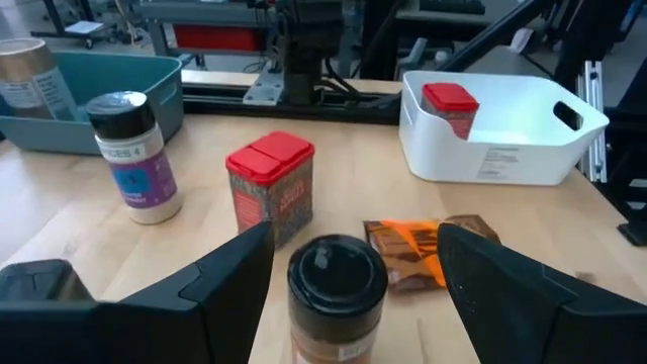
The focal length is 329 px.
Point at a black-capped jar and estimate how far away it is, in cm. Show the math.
Position in the image: (335, 288)
Edges: (288, 298), (383, 298)
Span in the image = 383 - 288 = 95 px
Physical span: about 3.9 cm
Distance = focal length * physical span / span in the image = 329 * 3.9 / 95 = 13.5 cm
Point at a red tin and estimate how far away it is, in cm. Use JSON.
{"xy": [270, 187], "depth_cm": 24.1}
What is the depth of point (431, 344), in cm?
22.1
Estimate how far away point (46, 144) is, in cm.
36.8
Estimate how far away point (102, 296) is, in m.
0.24
